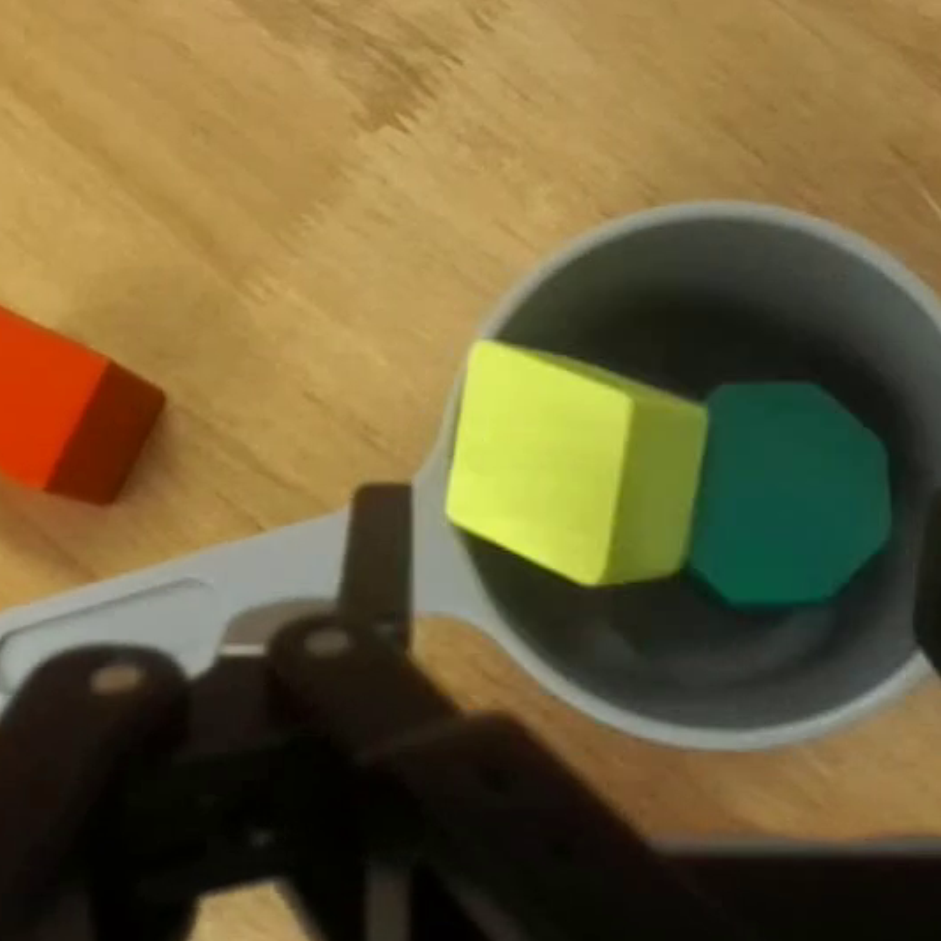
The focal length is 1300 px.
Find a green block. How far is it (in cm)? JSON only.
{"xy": [795, 491], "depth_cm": 21.7}
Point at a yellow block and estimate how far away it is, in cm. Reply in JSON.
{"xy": [569, 468], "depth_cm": 19.0}
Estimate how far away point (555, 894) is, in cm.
8.2
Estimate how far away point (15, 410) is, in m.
0.245
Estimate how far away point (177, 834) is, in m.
0.113
